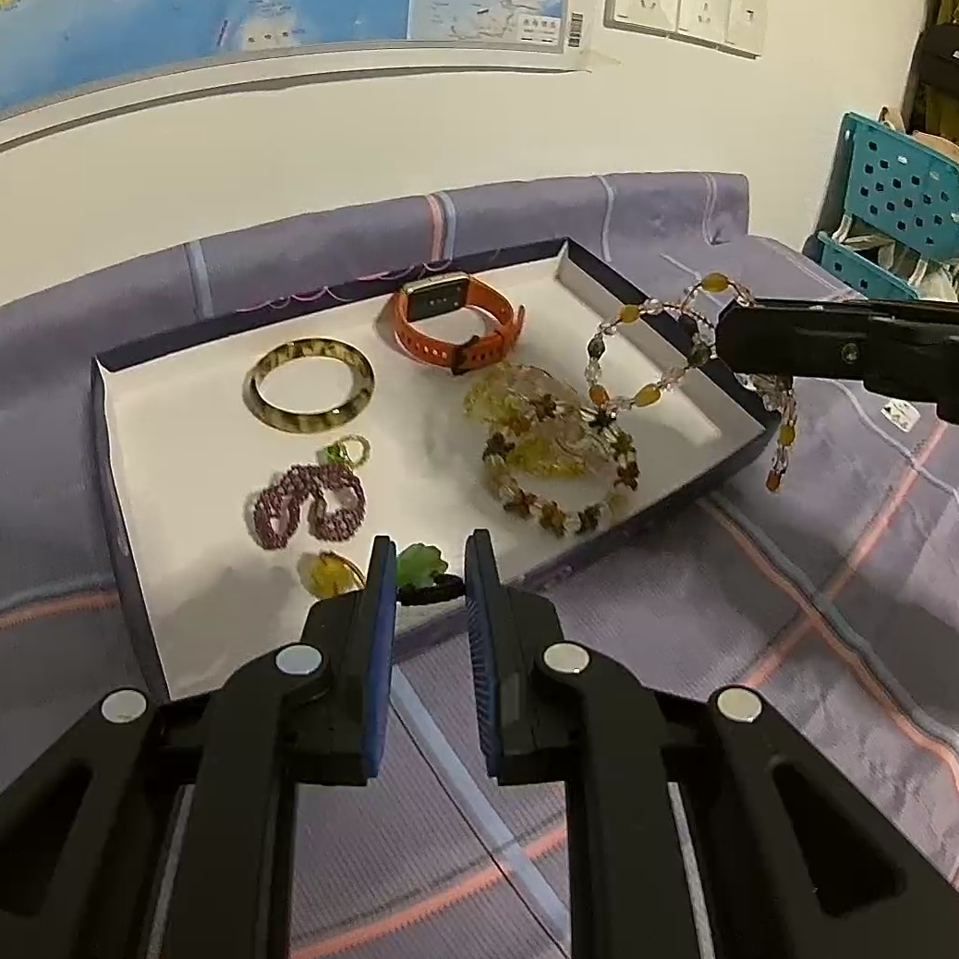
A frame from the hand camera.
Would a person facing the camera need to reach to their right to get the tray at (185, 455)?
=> yes
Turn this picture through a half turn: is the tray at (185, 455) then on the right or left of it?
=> right
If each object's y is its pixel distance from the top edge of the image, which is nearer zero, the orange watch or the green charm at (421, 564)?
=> the orange watch
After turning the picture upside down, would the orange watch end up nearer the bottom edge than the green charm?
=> yes
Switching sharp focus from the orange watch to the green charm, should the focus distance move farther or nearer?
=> nearer
